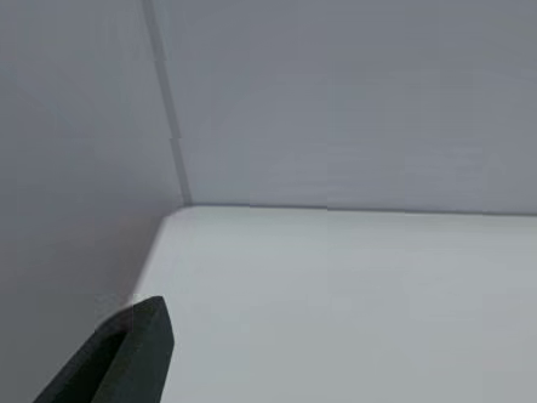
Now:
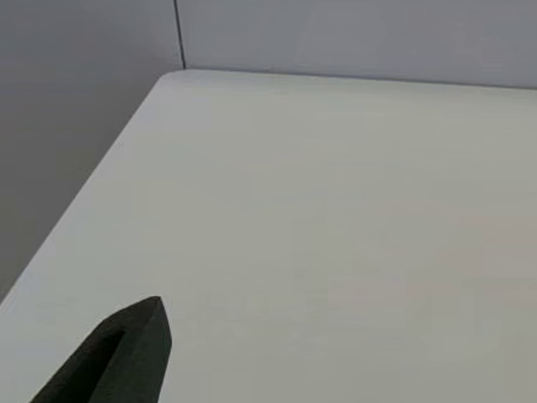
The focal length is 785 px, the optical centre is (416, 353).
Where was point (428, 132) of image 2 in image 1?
[414, 278]
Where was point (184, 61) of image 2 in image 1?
[188, 197]
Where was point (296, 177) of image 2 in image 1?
[293, 343]
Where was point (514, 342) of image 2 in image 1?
out of view
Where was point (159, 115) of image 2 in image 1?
[166, 271]
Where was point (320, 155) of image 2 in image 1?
[315, 314]
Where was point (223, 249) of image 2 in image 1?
out of view
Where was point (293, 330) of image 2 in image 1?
out of view
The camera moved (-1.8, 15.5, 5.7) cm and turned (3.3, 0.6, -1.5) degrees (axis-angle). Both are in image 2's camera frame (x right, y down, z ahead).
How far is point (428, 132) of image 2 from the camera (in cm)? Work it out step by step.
Same point in image 1: (414, 278)
Lens distortion: small
With the camera's turn undone = (414, 278) rotated by (-3.3, -0.6, 1.5) degrees = (407, 323)
Disparity in y = 323 − 132 = 191 px
Pixels from centre = 323 − 353 = -30 px
Depth = (focal length × move down − pixels from centre × move ahead) / disparity = (785 × 15.5 − (-30) × 5.7) / 191 = (12167.5 − (-171)) / 191 = 12338.5 / 191 = 64.6 cm
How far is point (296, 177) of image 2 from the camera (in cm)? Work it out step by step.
Same point in image 1: (293, 343)
Lens distortion: small
With the camera's turn undone = (293, 343) rotated by (-3.3, -0.6, 1.5) degrees = (284, 385)
Disparity in y = 385 − 177 = 208 px
Pixels from centre = 385 − 353 = 32 px
Depth = (focal length × move down − pixels from centre × move ahead) / disparity = (785 × 15.5 − 32 × 5.7) / 208 = (12167.5 − 182.4) / 208 = 11985.1 / 208 = 57.6 cm
